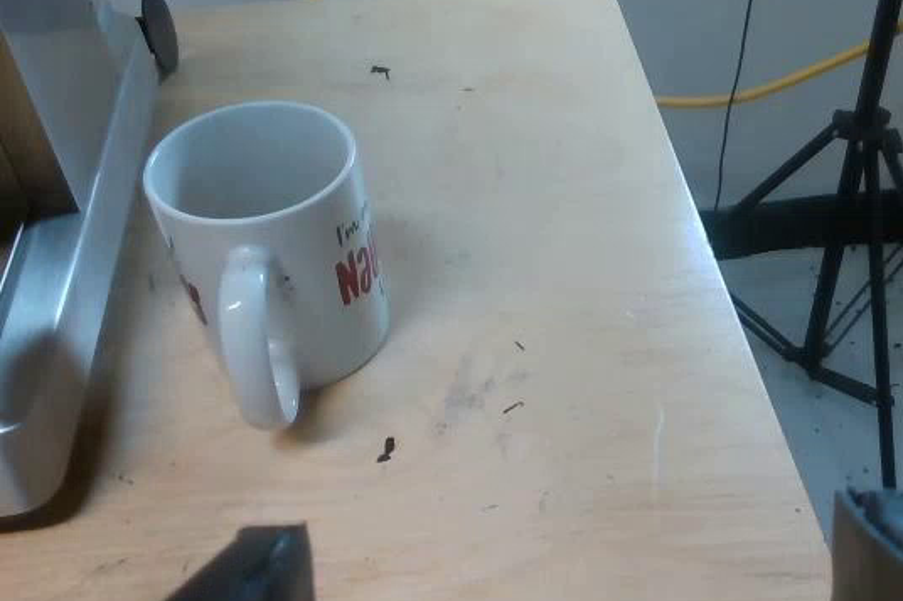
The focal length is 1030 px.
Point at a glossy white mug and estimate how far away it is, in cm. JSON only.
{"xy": [272, 253], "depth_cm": 38.9}
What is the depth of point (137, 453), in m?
0.42
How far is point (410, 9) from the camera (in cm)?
68.2
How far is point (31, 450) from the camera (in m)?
0.38
